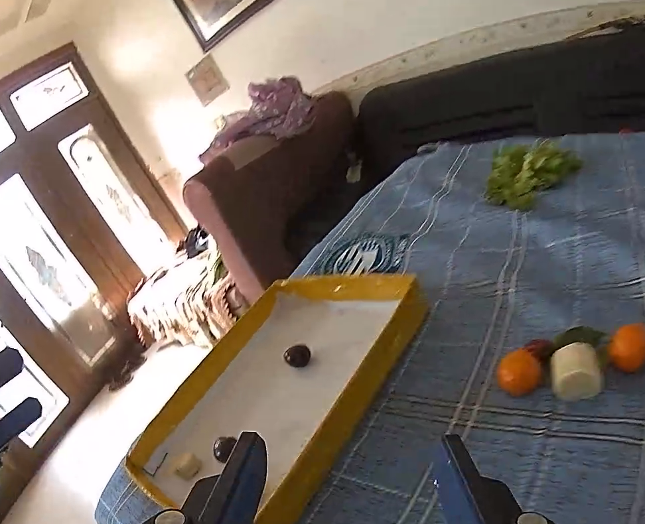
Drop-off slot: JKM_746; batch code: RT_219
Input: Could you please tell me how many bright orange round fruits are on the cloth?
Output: Two
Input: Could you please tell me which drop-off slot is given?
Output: JKM_746
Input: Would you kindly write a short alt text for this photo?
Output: A yellow-edged tray with a few small items sits on a blue cloth beside fruit and leafy greens in a living room.
Input: Pixel x=460, y=158 or the spot located at x=574, y=371, farther from camera? Reply in plain English.
Output: I'd go with pixel x=460, y=158.
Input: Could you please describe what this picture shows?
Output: A gripper's dark jaws reach over a blue checked cloth holding a yellow-rimmed tray with small dark round items, some orange fruits, a pale cylindrical piece and leafy greens, with sofas and a wooden door with glass panes behind.
